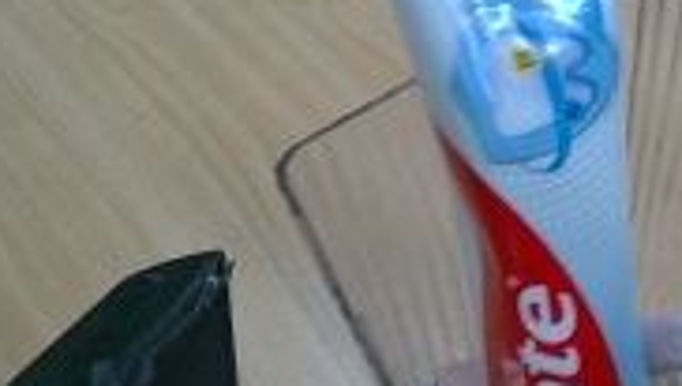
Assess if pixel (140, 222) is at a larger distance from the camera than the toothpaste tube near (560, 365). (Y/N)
Y
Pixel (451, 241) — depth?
Maybe 18.6 centimeters.
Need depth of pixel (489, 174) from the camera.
14.0 centimeters.
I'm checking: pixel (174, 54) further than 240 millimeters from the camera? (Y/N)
Y
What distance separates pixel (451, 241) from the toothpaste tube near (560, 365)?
Estimated: 5.2 centimeters.
